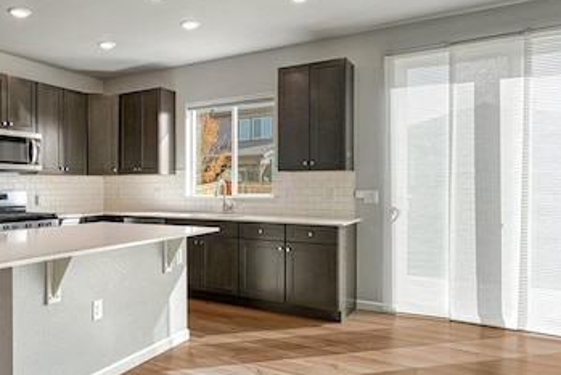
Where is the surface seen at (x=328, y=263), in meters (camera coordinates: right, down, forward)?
(0.38, 0.67, 4.22)

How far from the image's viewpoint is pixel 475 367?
3.30 metres

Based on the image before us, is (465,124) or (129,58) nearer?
(465,124)

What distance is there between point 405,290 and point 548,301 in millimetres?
1040

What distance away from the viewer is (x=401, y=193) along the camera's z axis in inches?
178

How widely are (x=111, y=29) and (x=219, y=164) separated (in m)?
2.03

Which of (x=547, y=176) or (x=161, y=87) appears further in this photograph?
(x=161, y=87)

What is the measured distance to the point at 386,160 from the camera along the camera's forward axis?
4.57 m

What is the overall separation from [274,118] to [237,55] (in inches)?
33.6

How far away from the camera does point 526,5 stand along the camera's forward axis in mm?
4112

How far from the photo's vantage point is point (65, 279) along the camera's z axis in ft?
7.86

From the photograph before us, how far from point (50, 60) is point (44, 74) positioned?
287 millimetres

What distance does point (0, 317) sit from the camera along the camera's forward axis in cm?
209

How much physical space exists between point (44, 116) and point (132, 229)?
2641mm

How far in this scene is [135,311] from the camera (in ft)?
9.75

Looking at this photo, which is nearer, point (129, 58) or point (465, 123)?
point (465, 123)

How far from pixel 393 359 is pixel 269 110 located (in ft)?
9.45

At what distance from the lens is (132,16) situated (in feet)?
12.4

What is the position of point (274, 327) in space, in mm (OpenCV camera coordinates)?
(-88, 1193, 3981)

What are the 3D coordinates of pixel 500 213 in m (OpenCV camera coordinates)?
(1.75, 0.21, 4.20)

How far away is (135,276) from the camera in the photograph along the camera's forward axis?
2970 mm
